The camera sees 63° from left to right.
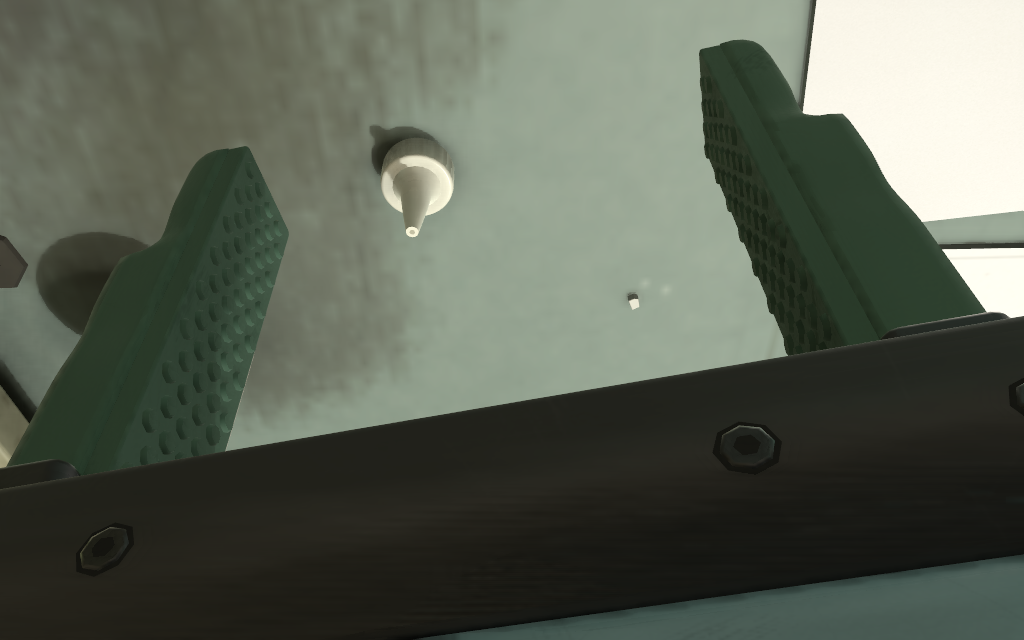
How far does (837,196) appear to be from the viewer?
100 millimetres

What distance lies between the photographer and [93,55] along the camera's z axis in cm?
23.8

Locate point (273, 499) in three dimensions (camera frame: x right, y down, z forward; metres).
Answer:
(-0.019, 0.014, 0.066)

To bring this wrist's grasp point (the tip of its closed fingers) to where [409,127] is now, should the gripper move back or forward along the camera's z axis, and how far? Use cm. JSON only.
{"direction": "forward", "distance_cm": 10.7}

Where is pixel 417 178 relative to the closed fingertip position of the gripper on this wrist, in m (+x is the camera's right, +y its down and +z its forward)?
(-0.023, -0.012, 0.102)

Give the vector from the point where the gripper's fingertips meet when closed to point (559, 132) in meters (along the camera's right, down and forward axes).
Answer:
(0.021, -0.027, 0.110)

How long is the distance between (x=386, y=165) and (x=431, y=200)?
1.7 centimetres

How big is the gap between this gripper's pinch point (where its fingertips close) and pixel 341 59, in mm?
111

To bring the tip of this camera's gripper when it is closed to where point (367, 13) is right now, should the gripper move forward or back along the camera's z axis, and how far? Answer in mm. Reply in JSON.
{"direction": "forward", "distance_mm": 83}

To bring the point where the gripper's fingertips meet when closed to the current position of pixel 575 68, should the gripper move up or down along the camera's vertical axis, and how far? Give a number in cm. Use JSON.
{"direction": "up", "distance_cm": 4.3}

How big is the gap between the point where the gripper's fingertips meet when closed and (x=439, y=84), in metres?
0.11

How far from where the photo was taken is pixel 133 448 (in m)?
0.10

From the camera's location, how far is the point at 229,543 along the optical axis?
6.4 centimetres

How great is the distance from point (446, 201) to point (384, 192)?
0.02m

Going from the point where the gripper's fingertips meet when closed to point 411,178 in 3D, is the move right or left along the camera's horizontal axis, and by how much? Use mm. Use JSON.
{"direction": "left", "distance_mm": 25}

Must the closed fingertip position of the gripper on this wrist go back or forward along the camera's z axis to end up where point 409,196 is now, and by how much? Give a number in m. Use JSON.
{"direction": "forward", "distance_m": 0.098}

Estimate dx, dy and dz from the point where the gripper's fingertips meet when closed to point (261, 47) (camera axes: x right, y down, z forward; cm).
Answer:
(-6.6, -4.7, 8.9)

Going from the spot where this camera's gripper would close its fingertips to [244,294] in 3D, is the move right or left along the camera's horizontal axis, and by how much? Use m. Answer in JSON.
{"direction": "left", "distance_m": 0.037}

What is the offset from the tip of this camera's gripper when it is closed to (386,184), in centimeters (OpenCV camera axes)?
(-3.3, -1.1, 10.7)

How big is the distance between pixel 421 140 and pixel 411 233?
35 mm
